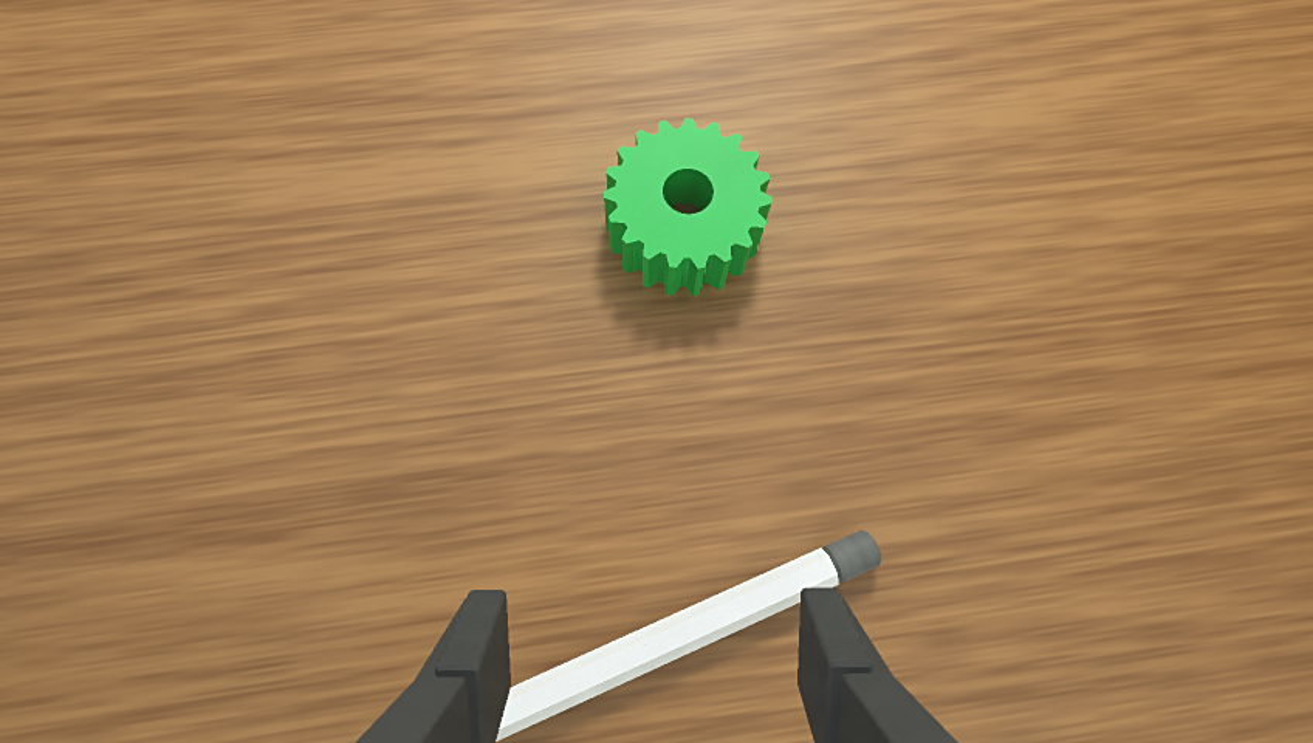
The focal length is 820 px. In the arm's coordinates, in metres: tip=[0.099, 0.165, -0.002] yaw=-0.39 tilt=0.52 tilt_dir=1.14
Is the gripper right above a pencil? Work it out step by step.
Pencil: pixel (685, 632)
Spot straight below the gripper: (646, 631)
Gap right in the picture ≈ 0.010 m
Gap up in the picture ≈ 0.000 m
Picture right, in the arm's axes = (cos(yaw), sin(yaw)) = (cos(-0.39), sin(-0.39)) = (0.925, -0.380)
Picture up, in the arm's axes = (-sin(yaw), cos(yaw)) = (0.380, 0.925)
Move = gap right × picture right + gap up × picture up = 0.010 × (0.925, -0.380) + 0.000 × (0.380, 0.925) = (0.009, -0.004) m
Target = tip + move = (0.099, 0.165) + (0.009, -0.004) = (0.108, 0.161) m
Length of the move = √(0.009² + (-0.004)²) = 0.010 m
Lined up (within 0.02 m)? 0.010 < 0.02, so yes
